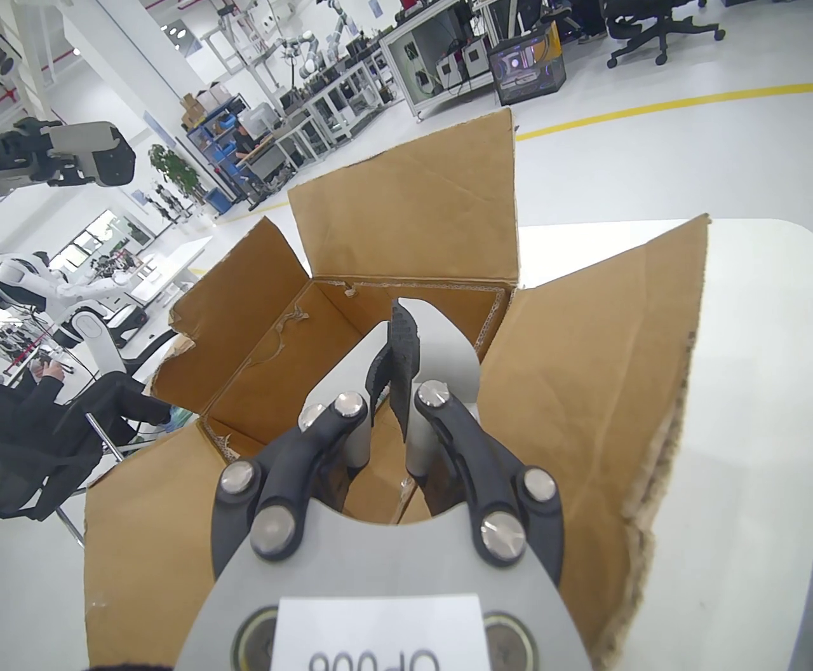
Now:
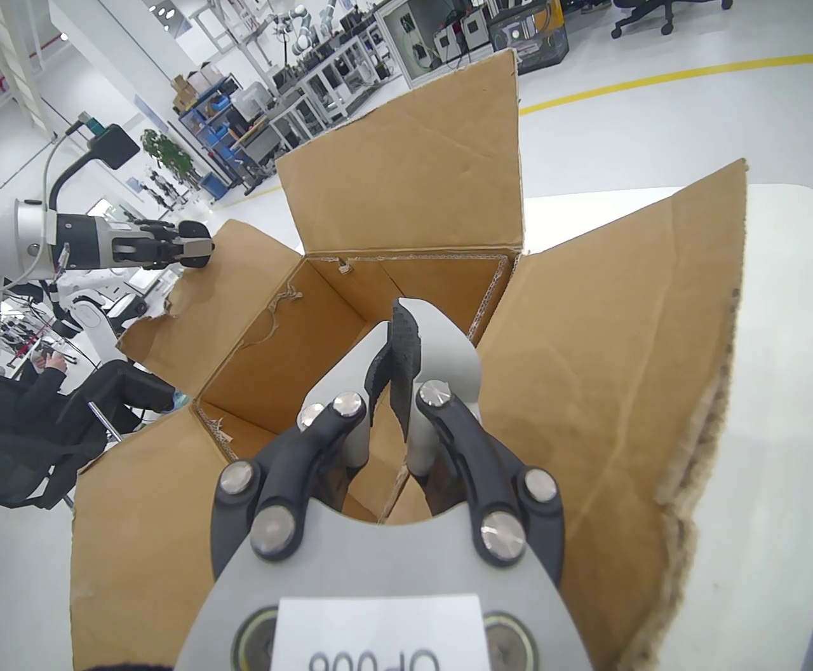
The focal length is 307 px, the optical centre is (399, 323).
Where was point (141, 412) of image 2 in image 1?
[137, 424]
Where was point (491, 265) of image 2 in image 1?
[489, 297]
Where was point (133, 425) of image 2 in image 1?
[128, 437]
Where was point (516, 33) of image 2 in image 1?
[515, 62]
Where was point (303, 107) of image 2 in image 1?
[309, 127]
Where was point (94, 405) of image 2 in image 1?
[91, 416]
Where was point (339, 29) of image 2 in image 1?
[345, 54]
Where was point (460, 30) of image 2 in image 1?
[461, 58]
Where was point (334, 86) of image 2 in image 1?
[339, 109]
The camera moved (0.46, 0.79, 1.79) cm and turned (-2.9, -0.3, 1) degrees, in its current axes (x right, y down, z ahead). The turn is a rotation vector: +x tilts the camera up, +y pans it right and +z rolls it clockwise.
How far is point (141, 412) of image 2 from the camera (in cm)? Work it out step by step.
Same point in image 1: (137, 424)
Lens distortion: too large to triangulate
Estimated depth: about 186.9 cm
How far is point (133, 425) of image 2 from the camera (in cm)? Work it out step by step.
Same point in image 1: (128, 437)
Lens distortion: too large to triangulate
Estimated depth: about 171.4 cm
